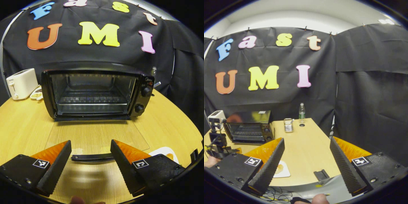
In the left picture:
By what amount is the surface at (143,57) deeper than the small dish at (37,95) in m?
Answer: ~0.262 metres
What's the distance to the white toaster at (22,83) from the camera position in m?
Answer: ~0.313 metres
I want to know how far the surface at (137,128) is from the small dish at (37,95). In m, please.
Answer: ~0.484 metres
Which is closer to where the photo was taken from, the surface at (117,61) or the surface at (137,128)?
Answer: the surface at (137,128)
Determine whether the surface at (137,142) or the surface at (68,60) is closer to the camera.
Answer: the surface at (137,142)
